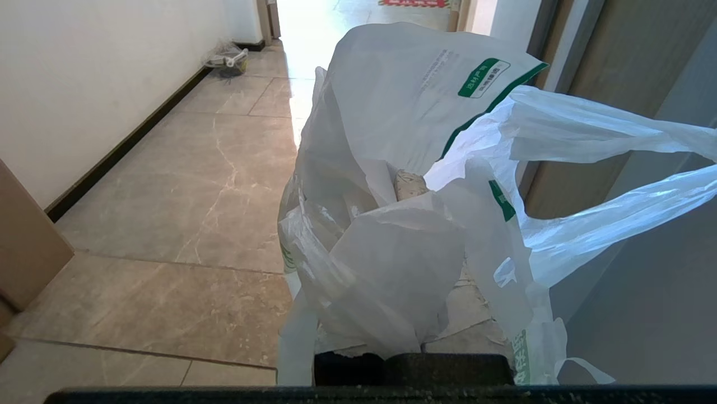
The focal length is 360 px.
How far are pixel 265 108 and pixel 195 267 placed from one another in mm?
918

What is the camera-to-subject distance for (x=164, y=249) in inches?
40.84

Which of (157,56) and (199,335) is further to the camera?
(157,56)

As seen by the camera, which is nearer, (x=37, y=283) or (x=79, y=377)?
(x=79, y=377)

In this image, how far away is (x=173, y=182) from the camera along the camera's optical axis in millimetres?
1267

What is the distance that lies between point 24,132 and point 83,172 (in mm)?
227

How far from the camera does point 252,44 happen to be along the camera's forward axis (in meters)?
2.195

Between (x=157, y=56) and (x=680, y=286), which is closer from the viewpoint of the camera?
(x=680, y=286)

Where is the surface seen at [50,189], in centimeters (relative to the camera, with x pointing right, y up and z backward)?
(-95.0, 4.1, -110.7)

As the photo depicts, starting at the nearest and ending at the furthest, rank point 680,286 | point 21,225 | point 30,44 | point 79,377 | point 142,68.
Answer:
point 680,286
point 79,377
point 21,225
point 30,44
point 142,68

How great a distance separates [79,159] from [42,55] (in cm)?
32.4

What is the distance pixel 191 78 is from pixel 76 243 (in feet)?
3.499

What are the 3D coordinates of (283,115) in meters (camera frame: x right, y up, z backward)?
(-0.337, 0.392, -1.623)

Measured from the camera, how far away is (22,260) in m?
0.869

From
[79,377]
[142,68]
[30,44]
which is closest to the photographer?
[79,377]

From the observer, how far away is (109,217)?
113.4 centimetres

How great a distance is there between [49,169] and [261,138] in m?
0.687

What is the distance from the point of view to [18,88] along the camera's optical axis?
3.259 ft

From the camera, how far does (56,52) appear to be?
1.093 metres

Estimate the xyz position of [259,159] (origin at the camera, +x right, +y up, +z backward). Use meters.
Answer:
(-0.379, 0.164, -1.376)

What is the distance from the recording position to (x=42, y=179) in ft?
3.543

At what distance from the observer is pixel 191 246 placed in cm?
104.9

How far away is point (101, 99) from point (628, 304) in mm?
1568
